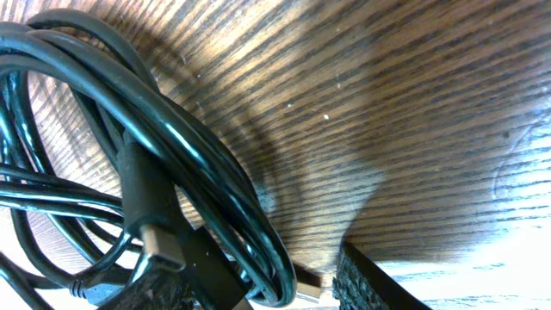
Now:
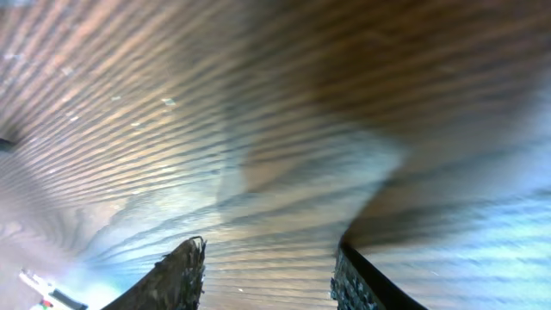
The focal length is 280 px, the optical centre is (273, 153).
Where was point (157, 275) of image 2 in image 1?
on the gripper
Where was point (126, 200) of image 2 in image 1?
hidden
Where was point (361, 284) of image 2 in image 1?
on the gripper
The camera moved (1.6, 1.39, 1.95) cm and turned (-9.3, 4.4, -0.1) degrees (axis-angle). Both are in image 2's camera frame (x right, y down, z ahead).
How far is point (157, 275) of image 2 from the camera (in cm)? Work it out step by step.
In image 1: it moves with the camera, so can't triangulate
Depth by eye ≈ 6.7 cm
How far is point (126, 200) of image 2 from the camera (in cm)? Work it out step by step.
In image 1: hidden, so can't triangulate
Depth by eye ≈ 14.1 cm
